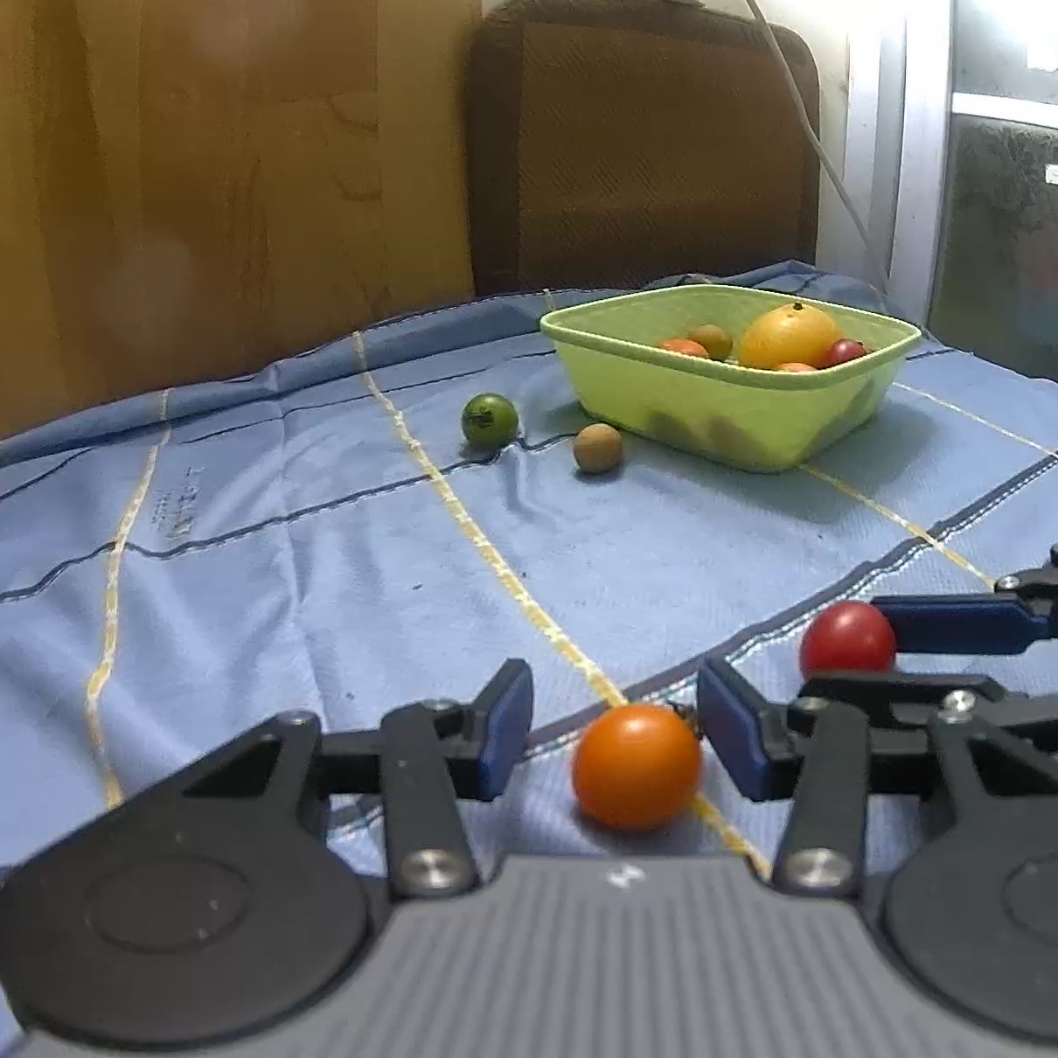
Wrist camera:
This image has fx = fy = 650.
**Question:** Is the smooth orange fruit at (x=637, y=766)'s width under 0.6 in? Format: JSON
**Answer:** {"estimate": false}

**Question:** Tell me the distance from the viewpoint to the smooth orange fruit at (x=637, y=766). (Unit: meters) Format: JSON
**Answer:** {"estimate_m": 0.124}

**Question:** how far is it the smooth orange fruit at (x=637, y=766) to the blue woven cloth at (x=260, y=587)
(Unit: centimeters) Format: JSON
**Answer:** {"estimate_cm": 16.5}

